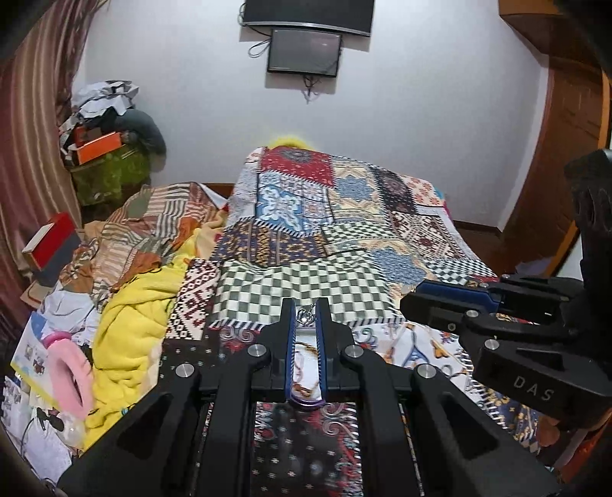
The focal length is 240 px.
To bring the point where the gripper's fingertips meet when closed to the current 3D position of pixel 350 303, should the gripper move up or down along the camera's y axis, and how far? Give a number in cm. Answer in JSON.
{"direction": "down", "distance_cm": 4.5}

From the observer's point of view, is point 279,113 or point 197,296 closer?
point 197,296

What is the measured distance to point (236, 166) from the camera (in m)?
1.45

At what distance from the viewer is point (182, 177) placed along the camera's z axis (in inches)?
57.18

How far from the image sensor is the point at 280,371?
0.07 metres

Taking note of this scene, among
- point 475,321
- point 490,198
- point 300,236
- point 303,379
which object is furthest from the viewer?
point 490,198

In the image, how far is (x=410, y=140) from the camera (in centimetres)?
136.0

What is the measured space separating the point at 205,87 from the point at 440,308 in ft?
5.12

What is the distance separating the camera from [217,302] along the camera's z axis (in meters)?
0.31

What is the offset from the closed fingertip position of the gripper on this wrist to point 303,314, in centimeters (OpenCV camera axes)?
(-0.3, 5.6, 17.4)

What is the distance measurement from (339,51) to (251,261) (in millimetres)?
1248

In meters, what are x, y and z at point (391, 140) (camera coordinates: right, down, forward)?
(0.562, -0.698, 1.369)

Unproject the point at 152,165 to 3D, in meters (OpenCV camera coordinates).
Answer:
(-1.112, -0.583, 1.353)

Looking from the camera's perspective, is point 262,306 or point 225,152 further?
point 225,152

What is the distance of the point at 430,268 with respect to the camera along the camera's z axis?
0.50 meters

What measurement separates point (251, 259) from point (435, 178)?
1.62 m

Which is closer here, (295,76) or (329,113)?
(295,76)

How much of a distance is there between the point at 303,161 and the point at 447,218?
53.7cm

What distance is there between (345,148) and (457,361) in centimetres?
139.7

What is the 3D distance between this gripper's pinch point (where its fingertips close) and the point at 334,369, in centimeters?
6.0

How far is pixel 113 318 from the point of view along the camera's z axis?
283 millimetres

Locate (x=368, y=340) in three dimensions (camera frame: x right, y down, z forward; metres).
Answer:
(0.081, 0.123, 0.284)

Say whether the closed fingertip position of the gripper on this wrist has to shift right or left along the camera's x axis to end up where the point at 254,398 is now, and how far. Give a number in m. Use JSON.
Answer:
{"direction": "left", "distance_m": 0.017}

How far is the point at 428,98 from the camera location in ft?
3.81

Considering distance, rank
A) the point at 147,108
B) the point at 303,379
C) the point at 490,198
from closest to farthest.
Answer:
the point at 303,379 < the point at 147,108 < the point at 490,198

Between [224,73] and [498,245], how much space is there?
258.9 centimetres

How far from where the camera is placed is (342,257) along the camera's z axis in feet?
1.46
